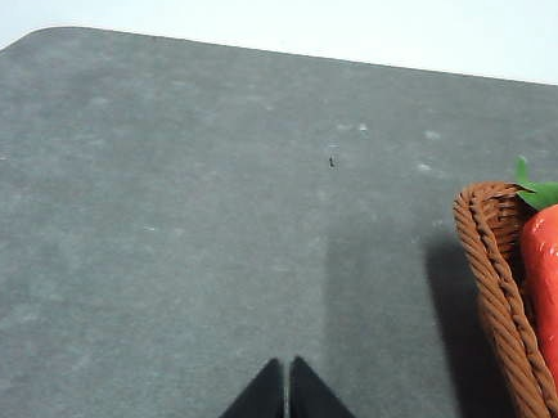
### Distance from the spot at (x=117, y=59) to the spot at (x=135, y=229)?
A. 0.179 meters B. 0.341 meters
B

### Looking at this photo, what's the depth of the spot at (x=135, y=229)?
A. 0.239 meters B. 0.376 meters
B

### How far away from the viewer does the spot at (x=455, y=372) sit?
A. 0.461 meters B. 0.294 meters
B

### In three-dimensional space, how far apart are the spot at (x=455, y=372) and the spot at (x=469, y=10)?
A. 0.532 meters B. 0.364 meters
A

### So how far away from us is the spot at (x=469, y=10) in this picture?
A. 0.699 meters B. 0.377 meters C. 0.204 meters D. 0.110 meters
A

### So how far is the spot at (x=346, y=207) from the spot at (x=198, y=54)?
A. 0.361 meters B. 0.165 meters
A

